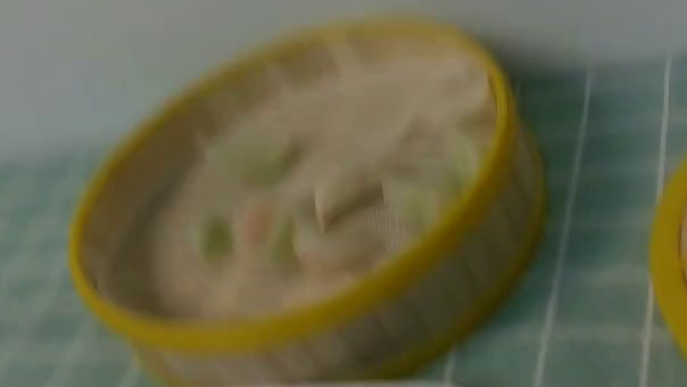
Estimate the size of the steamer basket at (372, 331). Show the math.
Actual size ≈ 22.9 cm
Edges: (106, 324), (518, 118)
Apparent size = √((518 − 106)² + (324 − 118)²) = 461 px
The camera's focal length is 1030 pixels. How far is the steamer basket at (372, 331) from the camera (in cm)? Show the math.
Depth = focal length × actual size ÷ apparent size = 1030 × 22.9 ÷ 461 = 51.2 cm
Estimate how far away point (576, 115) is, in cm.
60.2
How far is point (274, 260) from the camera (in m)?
0.553
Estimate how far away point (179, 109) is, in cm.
65.1
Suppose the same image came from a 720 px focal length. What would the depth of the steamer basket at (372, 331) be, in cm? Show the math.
Depth = focal length × actual size ÷ apparent size = 720 × 22.9 ÷ 461 = 35.8 cm
